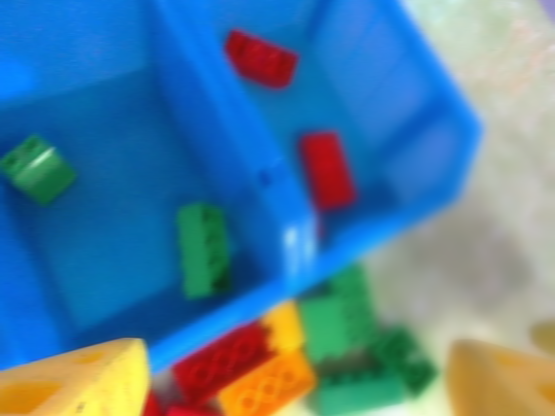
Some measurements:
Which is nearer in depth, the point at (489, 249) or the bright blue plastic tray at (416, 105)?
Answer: When the point at (489, 249) and the bright blue plastic tray at (416, 105) are compared by distance to the camera, the closer is the bright blue plastic tray at (416, 105).
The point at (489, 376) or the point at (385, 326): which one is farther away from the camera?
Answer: As for the point at (489, 376) and the point at (385, 326), the farther away is the point at (385, 326).
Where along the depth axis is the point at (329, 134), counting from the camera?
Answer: The depth of the point at (329, 134) is 0.346 metres.
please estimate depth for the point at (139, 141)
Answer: The point at (139, 141) sits 0.327 metres from the camera.
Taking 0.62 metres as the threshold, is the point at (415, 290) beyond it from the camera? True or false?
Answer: false
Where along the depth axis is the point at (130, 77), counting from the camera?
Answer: Measured from the camera, the point at (130, 77) is 0.339 metres away.
